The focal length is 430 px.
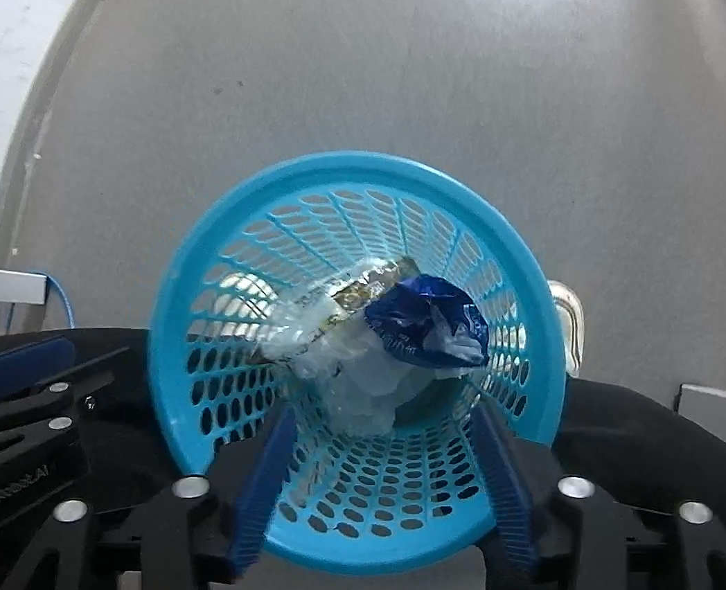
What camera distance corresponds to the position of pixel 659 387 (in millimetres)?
436

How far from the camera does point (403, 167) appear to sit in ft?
0.81

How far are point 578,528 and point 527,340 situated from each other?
20.1cm

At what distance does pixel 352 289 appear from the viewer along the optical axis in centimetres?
37.9

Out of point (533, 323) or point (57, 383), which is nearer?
point (57, 383)

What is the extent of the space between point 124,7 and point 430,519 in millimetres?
1009

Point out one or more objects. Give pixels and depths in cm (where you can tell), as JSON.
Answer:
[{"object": "clear wrapper", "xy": [309, 329]}, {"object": "tissue", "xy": [375, 399], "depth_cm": 44.0}, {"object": "blue foil packet", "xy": [428, 320], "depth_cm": 35.8}]

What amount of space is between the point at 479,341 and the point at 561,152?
0.964 ft

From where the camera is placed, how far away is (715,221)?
0.43 metres

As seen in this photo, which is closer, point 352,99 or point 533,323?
point 533,323

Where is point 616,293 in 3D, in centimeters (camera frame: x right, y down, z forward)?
(30.9, -0.4, 45.5)

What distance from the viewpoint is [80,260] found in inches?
23.28

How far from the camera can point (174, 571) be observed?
5.4cm

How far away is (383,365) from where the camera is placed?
0.41 meters

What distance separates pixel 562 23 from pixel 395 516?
2.151 ft

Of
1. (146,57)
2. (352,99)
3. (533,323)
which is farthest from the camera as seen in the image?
(146,57)

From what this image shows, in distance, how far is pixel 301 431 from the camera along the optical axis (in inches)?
16.04

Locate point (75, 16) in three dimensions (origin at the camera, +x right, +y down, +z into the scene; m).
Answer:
(-0.625, -0.598, 0.608)
